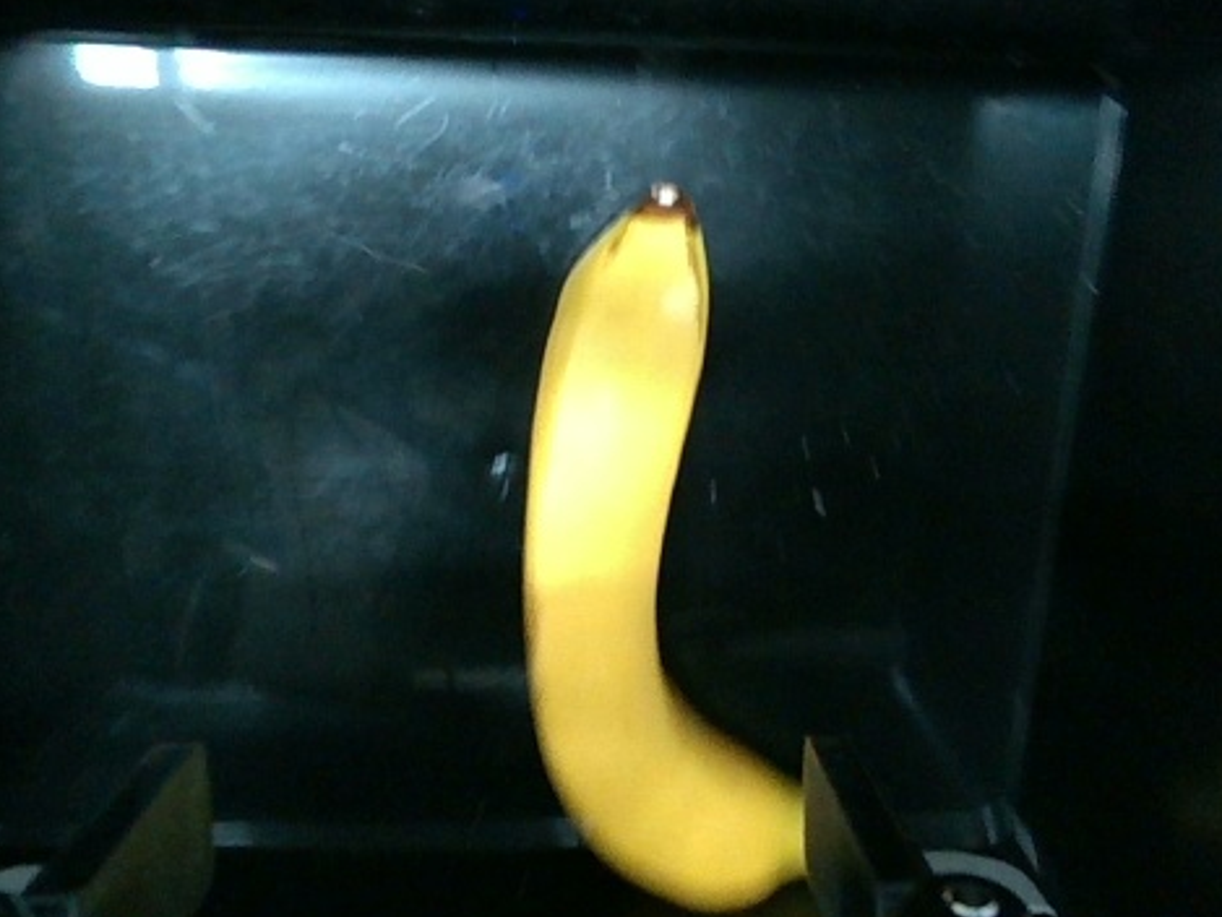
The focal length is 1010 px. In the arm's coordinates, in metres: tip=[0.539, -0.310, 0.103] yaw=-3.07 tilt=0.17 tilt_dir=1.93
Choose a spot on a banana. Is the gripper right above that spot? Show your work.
Banana: pixel (621, 530)
Spot straight below the gripper: (516, 575)
Error right in the picture ≈ 0.024 m
Error up in the picture ≈ 0.011 m
Picture right, in the arm's axes = (cos(yaw), sin(yaw)) = (cos(-3.07), sin(-3.07)) = (-0.997, -0.072)
Picture up, in the arm's axes = (-sin(yaw), cos(yaw)) = (0.072, -0.997)
Move = error right · picture right + error up · picture up = 0.024 · (-0.997, -0.072) + 0.011 · (0.072, -0.997) = (-0.023, -0.013) m
Goal = tip + move = (0.539, -0.310) + (-0.023, -0.013) = (0.516, -0.323) m
Length of the move = √((-0.023)² + (-0.013)²) = 0.026 m
Lined up (within 0.02 m)? 0.026 ≥ 0.02, so no
